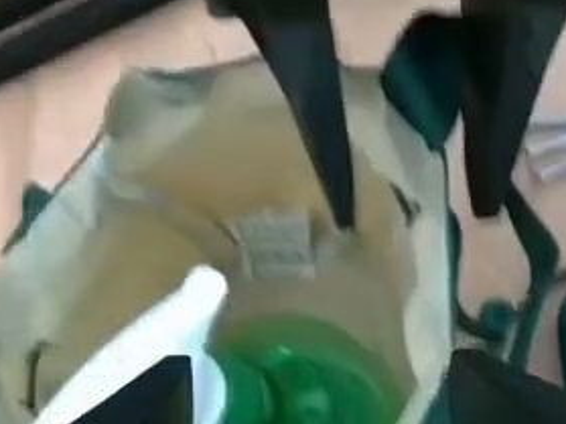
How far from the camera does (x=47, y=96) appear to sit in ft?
1.463

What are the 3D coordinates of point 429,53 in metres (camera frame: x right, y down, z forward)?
(0.041, -0.044, 0.189)

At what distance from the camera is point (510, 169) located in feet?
0.581

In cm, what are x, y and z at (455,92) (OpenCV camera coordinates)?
(4.8, -3.3, 19.0)

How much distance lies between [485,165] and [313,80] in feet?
0.172

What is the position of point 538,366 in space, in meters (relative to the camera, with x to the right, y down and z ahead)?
(0.107, 0.065, 0.277)

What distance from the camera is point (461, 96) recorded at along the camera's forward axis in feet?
0.625

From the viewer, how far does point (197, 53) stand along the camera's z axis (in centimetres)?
42.0

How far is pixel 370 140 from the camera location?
18.9cm

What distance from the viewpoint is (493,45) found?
0.175 metres

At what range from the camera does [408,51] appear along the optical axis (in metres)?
0.188

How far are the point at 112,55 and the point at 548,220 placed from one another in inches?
11.56

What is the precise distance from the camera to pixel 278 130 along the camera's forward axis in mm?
215

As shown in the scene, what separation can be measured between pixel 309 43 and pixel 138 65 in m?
0.293

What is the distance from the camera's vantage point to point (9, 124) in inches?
17.54

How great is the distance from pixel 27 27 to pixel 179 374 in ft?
1.398
